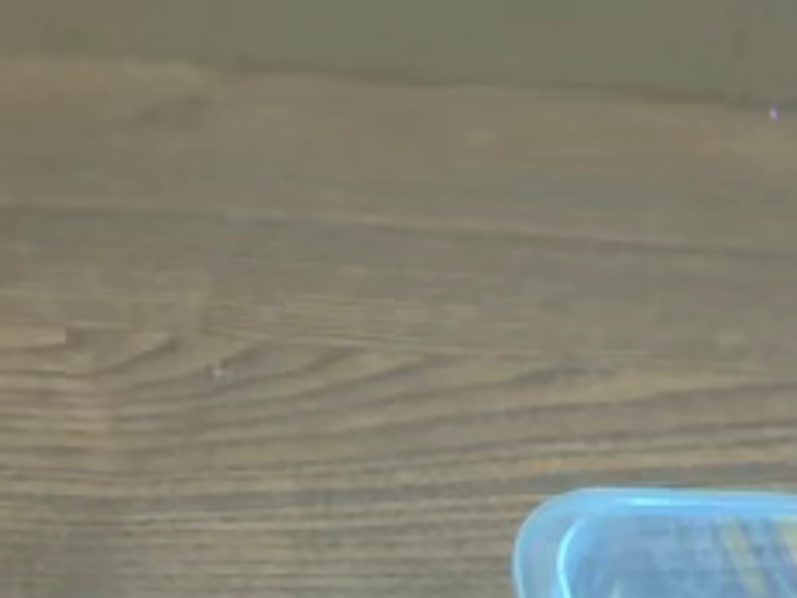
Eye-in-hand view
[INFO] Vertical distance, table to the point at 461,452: 0.0 cm
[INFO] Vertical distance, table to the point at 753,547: 9.1 cm
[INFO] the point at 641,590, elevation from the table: 8.1 cm
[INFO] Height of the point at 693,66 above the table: 1.8 cm
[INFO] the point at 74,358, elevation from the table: 0.0 cm
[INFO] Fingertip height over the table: 16.9 cm
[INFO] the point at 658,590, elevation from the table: 8.0 cm
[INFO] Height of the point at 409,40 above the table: 2.1 cm
